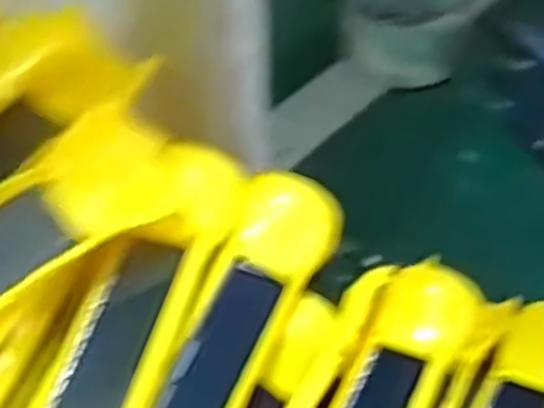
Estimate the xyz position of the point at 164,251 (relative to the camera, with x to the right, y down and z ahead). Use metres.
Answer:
(-0.047, 0.021, 0.400)

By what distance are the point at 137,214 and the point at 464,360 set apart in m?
0.18

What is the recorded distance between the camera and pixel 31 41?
41.6 cm

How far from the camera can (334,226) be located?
44.6cm

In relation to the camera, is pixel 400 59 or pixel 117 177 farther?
pixel 400 59

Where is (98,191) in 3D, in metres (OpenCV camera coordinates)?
(-0.071, -0.005, 0.380)

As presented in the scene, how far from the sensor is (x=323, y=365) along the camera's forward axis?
1.351 feet

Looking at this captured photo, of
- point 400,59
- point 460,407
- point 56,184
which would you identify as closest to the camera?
point 56,184

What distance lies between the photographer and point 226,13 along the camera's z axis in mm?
415

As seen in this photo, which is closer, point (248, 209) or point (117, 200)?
point (117, 200)

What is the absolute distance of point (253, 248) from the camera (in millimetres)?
425

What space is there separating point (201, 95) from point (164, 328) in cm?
13.0

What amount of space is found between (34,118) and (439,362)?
0.731 feet

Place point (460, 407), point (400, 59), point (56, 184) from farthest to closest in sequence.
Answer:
point (400, 59), point (460, 407), point (56, 184)

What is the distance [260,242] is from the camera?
428 mm

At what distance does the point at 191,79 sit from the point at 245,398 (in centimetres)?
15.8

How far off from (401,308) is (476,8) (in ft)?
0.77

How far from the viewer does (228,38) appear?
0.43 metres

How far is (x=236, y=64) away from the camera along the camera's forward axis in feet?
1.45

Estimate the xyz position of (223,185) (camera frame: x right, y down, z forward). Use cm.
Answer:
(-2.2, -0.8, 42.7)

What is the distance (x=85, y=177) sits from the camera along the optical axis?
379 millimetres

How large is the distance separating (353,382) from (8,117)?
0.20 m

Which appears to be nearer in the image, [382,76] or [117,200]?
[117,200]
